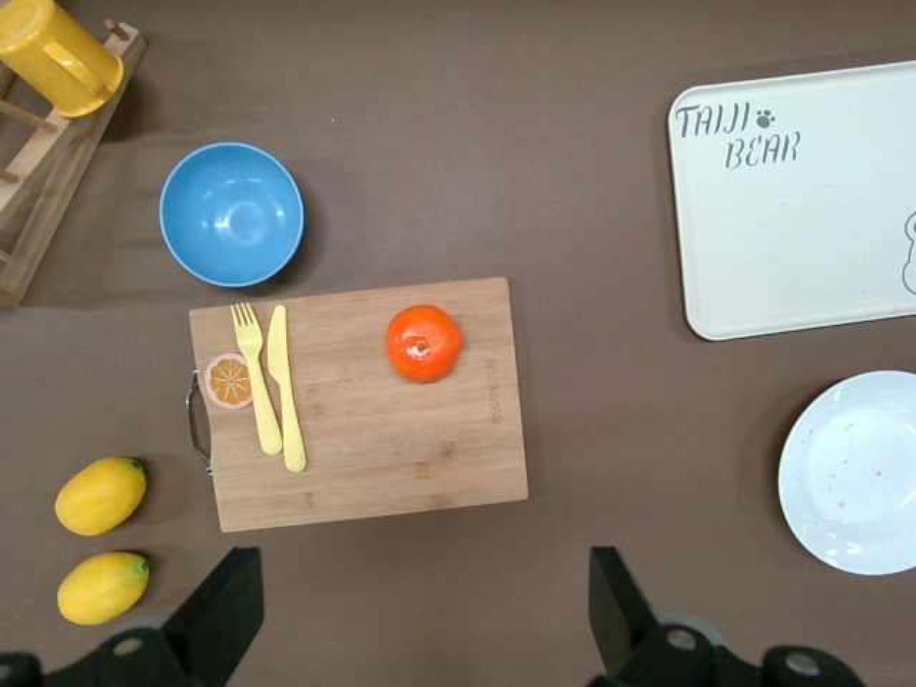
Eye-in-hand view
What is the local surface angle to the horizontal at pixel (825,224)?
0°

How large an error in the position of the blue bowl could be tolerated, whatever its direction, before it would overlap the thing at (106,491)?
19.8 cm

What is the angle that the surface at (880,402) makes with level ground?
22°

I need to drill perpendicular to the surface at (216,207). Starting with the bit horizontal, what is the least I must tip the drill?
63°

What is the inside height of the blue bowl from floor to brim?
4.0 cm

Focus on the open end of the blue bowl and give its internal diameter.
12.4 cm

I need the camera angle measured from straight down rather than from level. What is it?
4°

